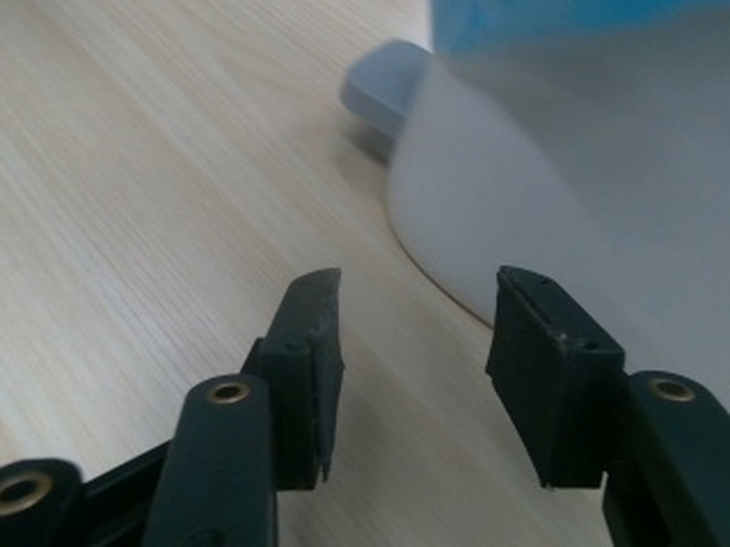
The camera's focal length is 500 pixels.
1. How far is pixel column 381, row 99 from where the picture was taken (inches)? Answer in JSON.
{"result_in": 7.4}
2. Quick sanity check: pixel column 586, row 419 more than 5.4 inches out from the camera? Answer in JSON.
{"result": false}
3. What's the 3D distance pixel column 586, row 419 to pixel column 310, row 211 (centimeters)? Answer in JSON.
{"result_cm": 12.5}
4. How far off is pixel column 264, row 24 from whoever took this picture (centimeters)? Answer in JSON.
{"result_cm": 26.2}
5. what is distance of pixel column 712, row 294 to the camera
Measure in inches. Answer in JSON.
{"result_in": 4.9}
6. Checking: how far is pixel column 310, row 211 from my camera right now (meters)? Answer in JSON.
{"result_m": 0.178}
